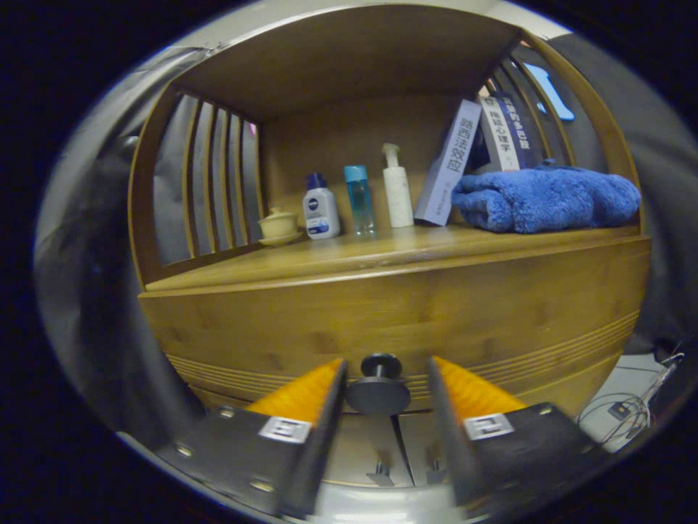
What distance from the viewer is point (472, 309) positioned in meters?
0.127

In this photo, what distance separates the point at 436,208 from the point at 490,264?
0.667ft

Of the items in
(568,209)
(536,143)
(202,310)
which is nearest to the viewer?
(568,209)

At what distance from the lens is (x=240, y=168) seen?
41.4cm

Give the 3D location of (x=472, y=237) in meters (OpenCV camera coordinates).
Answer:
(0.088, -0.021, 0.155)

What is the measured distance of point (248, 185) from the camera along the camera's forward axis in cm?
47.2

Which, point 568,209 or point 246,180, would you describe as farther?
point 246,180

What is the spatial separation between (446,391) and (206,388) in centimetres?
24.5

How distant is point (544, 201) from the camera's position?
0.404ft

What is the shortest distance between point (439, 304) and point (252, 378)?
0.168 m

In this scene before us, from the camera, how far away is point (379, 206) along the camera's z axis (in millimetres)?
476

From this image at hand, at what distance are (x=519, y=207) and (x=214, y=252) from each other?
39.9 cm

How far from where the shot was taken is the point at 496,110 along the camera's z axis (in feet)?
0.790

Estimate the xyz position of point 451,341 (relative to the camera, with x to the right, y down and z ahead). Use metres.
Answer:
(0.063, 0.058, 0.133)

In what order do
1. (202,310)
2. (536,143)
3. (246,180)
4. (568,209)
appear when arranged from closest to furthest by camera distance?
1. (568,209)
2. (202,310)
3. (536,143)
4. (246,180)

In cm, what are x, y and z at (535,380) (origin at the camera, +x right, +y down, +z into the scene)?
(14.6, 11.1, 12.4)

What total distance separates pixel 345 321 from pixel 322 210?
0.308 m

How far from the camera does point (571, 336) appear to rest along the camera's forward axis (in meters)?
0.114

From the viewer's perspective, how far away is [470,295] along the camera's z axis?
12.6cm

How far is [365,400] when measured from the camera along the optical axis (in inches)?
4.33

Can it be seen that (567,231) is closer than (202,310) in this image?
Yes

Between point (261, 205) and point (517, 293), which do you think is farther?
point (261, 205)

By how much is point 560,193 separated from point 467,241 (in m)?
0.091
